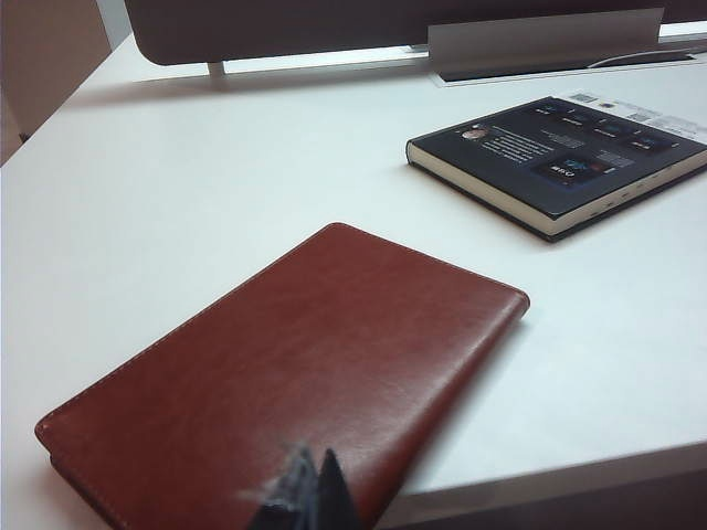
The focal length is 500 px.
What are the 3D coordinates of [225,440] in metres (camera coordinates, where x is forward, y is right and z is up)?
(0.219, -0.060, -0.076)

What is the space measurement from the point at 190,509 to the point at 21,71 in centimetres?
254.0

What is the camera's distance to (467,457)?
233 mm

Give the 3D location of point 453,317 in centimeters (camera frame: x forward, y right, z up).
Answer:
(27.7, 5.0, -2.8)

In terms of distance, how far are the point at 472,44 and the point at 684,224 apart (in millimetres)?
484

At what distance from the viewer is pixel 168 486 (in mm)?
204

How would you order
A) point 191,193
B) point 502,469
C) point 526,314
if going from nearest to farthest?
point 502,469, point 526,314, point 191,193

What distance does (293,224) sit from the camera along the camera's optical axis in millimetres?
407

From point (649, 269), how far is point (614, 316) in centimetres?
6.0

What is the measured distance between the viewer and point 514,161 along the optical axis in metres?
0.427

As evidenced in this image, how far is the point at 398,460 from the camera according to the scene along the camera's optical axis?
0.693 ft

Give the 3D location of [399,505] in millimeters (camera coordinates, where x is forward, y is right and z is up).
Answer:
(221, 16, -105)

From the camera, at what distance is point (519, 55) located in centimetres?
77.0

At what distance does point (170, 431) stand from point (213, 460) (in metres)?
0.027

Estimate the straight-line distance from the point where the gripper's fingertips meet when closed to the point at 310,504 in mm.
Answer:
115

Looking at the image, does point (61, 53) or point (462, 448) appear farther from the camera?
point (61, 53)

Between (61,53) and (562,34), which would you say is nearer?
(562,34)

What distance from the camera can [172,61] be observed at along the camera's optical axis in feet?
2.423

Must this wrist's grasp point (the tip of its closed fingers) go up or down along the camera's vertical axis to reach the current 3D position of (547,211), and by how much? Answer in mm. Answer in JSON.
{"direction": "up", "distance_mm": 78}

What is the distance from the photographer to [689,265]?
0.339 metres

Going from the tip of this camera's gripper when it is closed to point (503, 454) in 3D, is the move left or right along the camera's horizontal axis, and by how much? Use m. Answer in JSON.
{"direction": "right", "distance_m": 0.074}

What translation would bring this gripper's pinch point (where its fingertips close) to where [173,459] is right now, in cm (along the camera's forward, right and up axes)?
(11.8, -7.1, -4.4)

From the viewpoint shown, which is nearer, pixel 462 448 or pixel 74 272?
pixel 462 448

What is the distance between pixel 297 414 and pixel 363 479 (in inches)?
1.73

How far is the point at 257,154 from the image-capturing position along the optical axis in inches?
20.73

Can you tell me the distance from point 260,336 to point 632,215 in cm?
30.3

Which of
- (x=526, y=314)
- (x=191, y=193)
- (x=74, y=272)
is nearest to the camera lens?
(x=526, y=314)
